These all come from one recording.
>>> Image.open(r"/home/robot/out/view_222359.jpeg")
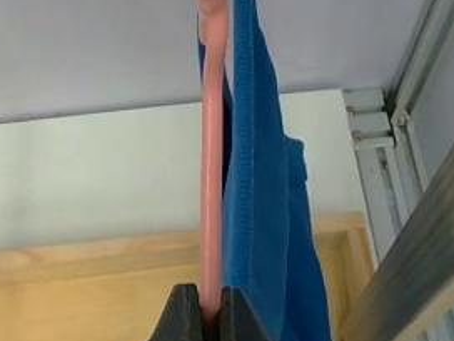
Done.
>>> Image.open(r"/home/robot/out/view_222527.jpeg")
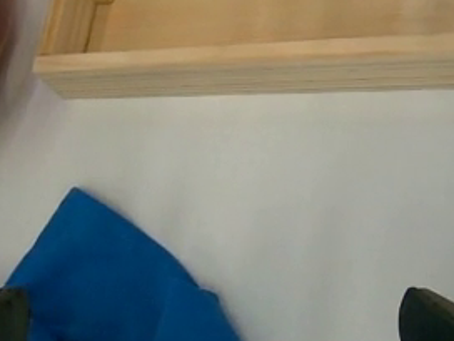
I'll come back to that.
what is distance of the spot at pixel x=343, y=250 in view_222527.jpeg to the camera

469 mm

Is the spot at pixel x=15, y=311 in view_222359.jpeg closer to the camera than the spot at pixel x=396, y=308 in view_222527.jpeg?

nope

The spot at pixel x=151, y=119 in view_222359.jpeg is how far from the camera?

683 mm

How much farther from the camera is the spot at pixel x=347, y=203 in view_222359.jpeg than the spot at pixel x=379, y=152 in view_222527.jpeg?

153 mm

